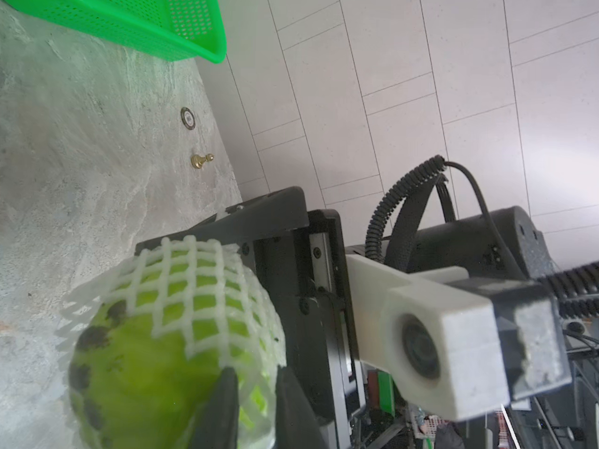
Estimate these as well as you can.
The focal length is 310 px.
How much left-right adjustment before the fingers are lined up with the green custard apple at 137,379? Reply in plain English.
Probably 1.3 inches to the left.
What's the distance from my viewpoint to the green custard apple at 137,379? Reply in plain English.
Approximately 3.5 inches.
